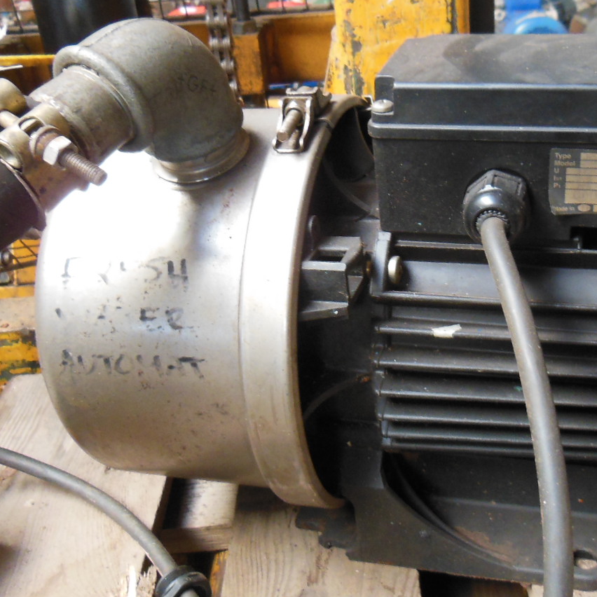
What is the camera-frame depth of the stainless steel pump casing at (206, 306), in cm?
44.2
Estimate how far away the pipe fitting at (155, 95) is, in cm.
34.2
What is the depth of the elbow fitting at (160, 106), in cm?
34.2
